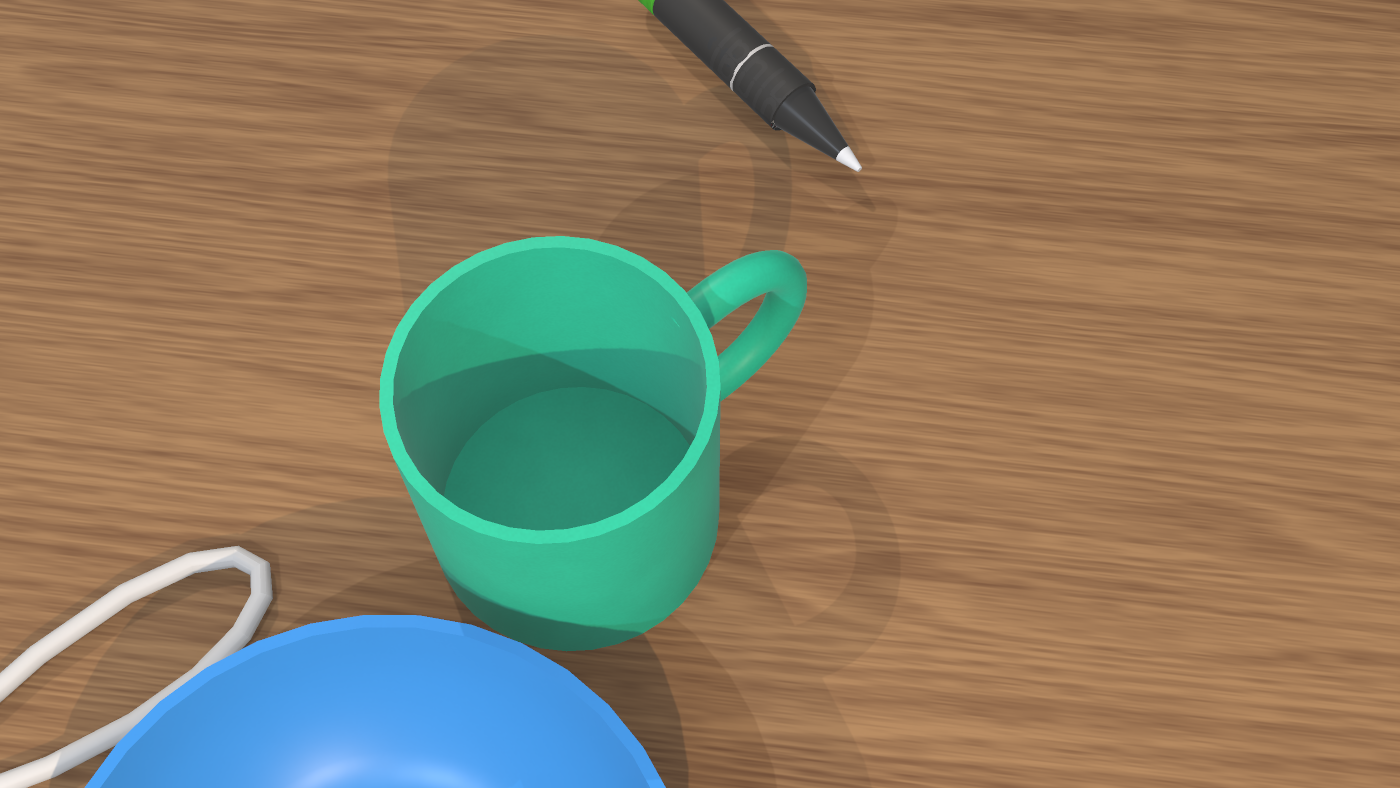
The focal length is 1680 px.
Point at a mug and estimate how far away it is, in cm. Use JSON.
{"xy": [574, 428], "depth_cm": 44.5}
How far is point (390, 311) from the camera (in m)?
0.465
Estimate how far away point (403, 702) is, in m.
0.400
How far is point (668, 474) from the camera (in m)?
0.439
